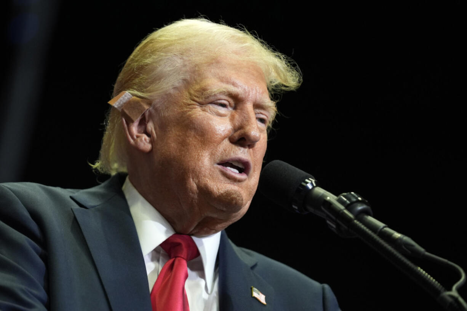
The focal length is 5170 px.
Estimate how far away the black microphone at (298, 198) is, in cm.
573.9
